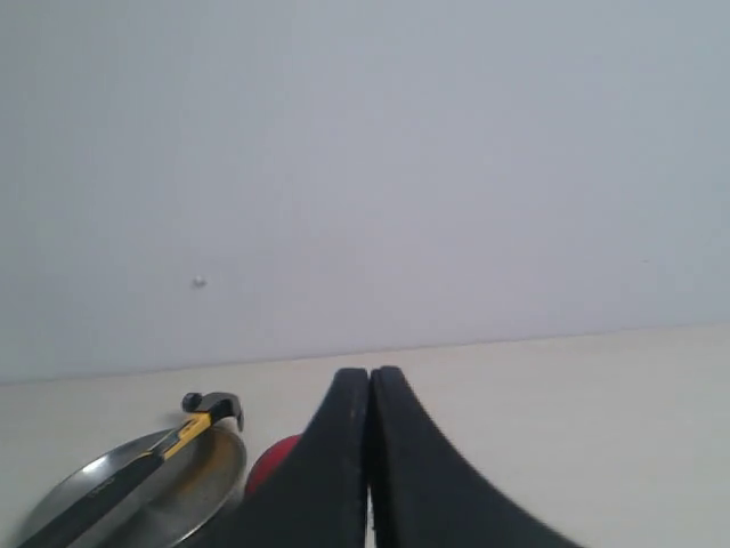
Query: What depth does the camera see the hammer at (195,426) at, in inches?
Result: 23.0
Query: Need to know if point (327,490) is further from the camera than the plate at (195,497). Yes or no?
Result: no
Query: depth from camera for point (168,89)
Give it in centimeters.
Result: 68.2
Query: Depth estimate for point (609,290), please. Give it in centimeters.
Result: 64.6
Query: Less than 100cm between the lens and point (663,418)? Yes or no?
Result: yes
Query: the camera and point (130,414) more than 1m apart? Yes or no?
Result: no
